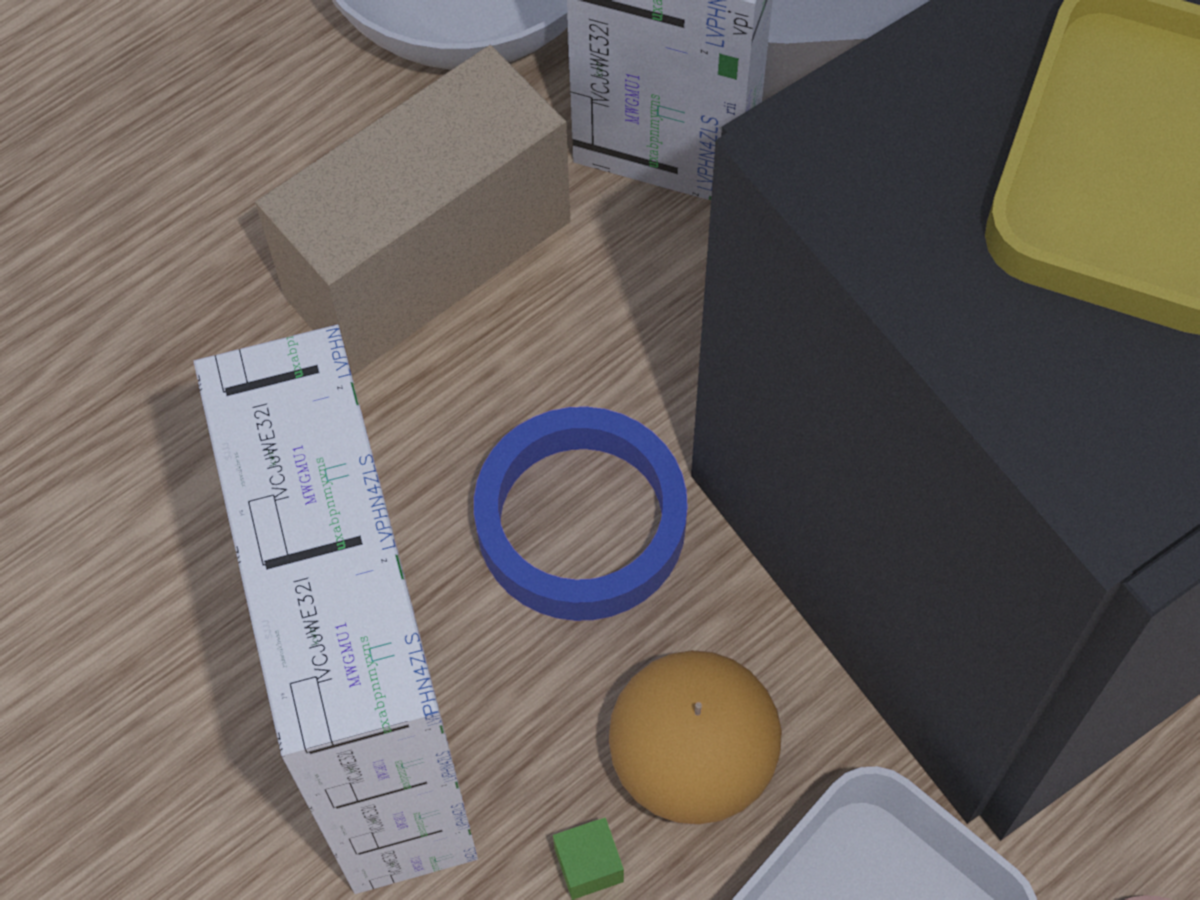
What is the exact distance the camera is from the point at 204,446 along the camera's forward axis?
976mm

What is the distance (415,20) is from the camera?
107.5 centimetres

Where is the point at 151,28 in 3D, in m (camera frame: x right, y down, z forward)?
(-0.238, -0.223, 1.080)

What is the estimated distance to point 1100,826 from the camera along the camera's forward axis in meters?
0.893

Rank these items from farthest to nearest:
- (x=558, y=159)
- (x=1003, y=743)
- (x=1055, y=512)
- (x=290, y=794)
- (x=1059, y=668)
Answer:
(x=558, y=159) → (x=290, y=794) → (x=1003, y=743) → (x=1059, y=668) → (x=1055, y=512)

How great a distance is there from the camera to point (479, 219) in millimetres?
959

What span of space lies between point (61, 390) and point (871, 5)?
1.520ft

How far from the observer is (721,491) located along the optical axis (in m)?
0.936

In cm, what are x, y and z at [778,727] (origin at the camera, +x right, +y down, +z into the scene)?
(7.6, 11.8, 86.5)

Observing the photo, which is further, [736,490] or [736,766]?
[736,490]

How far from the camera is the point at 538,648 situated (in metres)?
0.931

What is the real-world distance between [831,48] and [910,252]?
1.078 ft

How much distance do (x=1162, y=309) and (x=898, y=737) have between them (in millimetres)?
303

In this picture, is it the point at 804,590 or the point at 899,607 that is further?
the point at 804,590

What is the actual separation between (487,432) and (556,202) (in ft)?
0.393

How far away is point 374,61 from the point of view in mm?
1069

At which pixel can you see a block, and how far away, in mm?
(588, 858), 865 mm

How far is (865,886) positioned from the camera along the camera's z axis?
34.64 inches
